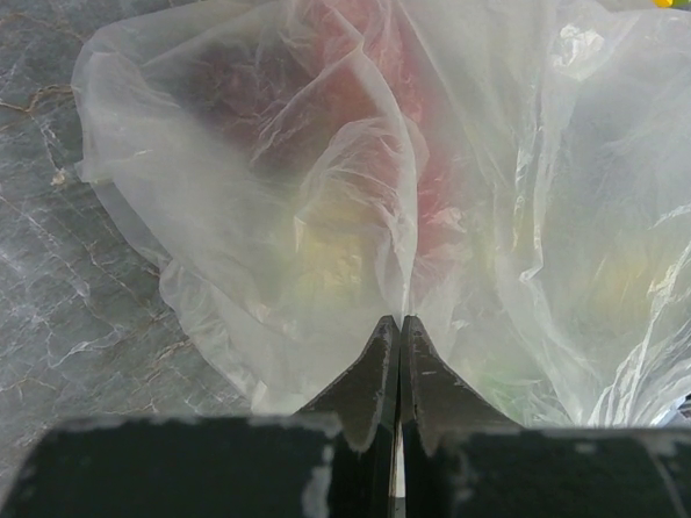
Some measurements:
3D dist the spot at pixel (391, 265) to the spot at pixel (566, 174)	7.7 cm
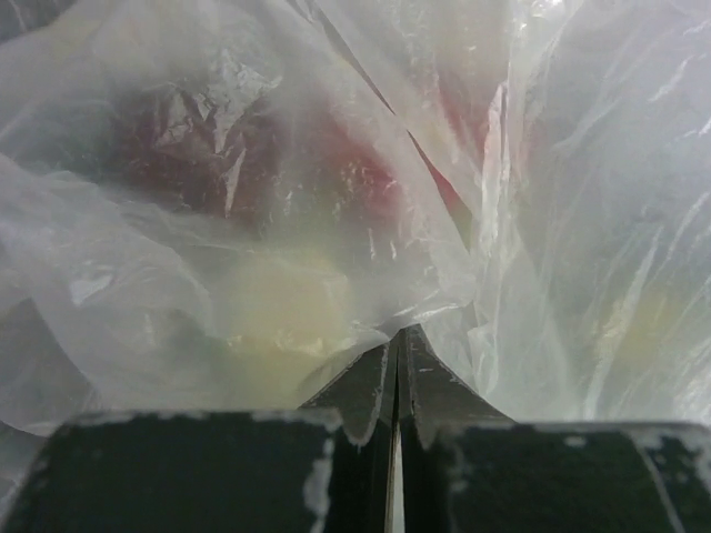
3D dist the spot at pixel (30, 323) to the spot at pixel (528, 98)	20.5 cm
